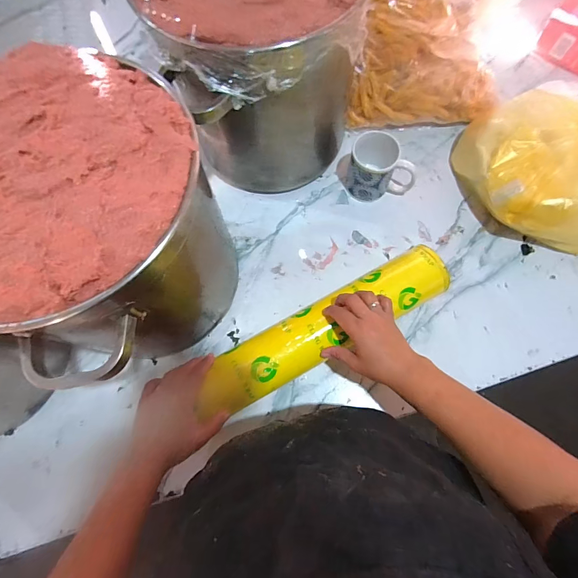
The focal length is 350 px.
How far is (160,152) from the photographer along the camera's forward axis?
31.7cm

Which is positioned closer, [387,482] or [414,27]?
[387,482]

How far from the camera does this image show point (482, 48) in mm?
721

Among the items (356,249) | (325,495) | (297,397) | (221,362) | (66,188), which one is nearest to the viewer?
(325,495)

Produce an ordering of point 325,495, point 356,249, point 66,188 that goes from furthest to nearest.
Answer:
point 356,249, point 66,188, point 325,495

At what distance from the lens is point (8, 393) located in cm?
49.5

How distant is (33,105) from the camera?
1.048 ft

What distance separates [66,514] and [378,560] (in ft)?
1.777

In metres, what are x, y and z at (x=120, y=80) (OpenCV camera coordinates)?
(-0.162, -0.201, 0.340)

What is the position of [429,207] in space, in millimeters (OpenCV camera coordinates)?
(264, -153, 649)

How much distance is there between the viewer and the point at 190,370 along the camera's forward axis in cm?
48.3

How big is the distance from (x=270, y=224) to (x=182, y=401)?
0.345 m

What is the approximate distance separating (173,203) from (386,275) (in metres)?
0.332

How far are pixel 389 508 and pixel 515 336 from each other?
0.488 metres

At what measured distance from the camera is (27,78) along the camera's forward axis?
1.106ft

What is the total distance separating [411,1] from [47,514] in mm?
1033

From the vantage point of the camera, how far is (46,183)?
29.6 cm

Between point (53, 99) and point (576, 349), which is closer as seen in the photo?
point (53, 99)

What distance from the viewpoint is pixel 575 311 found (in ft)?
1.906

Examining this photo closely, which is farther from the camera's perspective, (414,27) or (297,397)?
(414,27)

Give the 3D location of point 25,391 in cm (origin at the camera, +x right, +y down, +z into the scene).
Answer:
(-38.4, 14.9, 51.7)

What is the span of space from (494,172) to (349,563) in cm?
58.9

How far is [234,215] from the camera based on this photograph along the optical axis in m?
0.652
